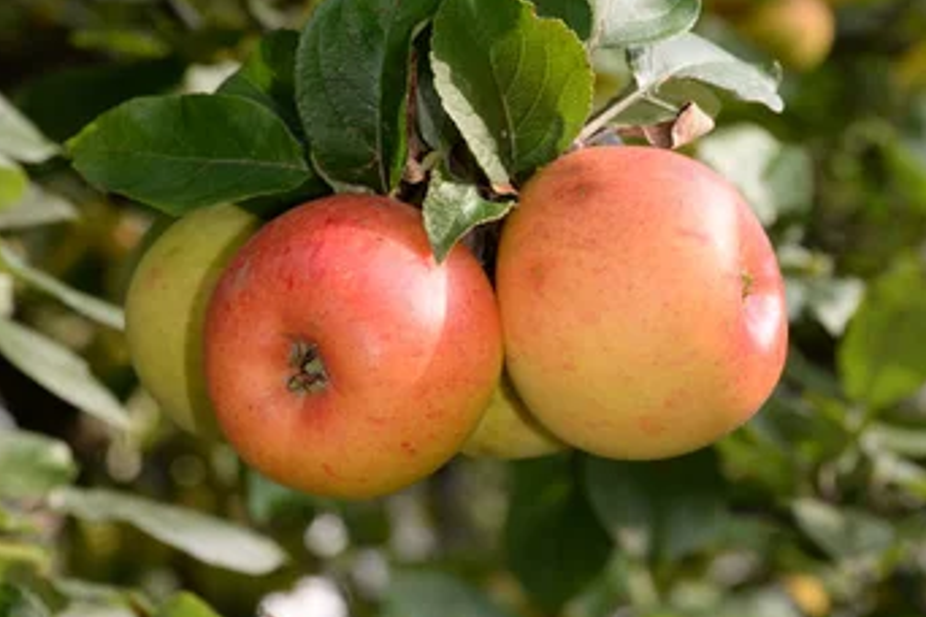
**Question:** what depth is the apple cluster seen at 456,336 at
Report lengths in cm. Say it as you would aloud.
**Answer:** sixty-eight centimetres

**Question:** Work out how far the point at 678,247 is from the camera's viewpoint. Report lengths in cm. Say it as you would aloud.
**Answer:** sixty-seven centimetres

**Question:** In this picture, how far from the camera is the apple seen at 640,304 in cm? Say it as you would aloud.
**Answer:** sixty-seven centimetres

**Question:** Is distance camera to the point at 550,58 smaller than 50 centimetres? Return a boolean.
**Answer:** false

